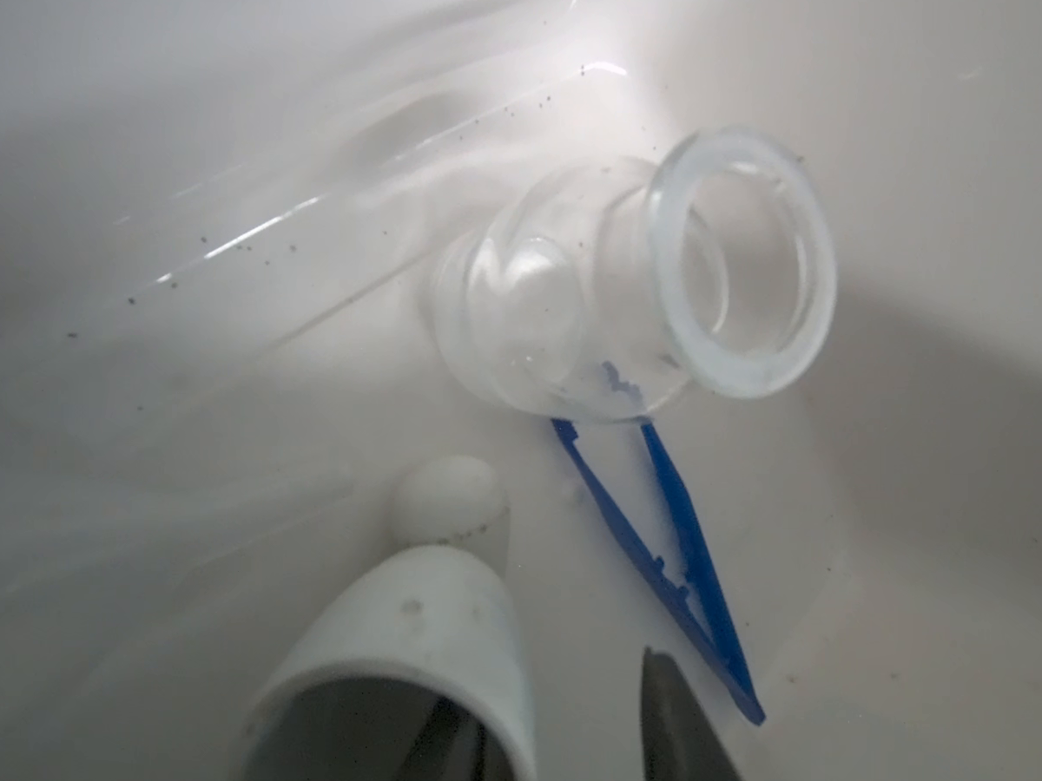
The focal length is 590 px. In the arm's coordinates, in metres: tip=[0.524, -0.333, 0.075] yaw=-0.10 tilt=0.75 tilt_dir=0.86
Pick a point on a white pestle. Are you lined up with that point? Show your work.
White pestle: pixel (449, 502)
Going straight down, the gripper lands at: (457, 612)
Gap right in the picture ~ -0.006 m
Gap up in the picture ~ 0.026 m
Picture right, in the arm's axes = (cos(yaw), sin(yaw)) = (cos(-0.10), sin(-0.10)) = (0.995, -0.100)
Picture up, in the arm's axes = (-sin(yaw), cos(yaw)) = (0.100, 0.995)
Move = gap right * picture right + gap up * picture up = -0.006 * (0.995, -0.100) + 0.026 * (0.100, 0.995) = (-0.003, 0.026) m
Target = tip + move = (0.524, -0.333) + (-0.003, 0.026) = (0.521, -0.307) m
Length of the move = sqrt((-0.003)**2 + 0.026**2) = 0.026 m
Lined up (within 0.02 m)? 0.026 >= 0.02, so no
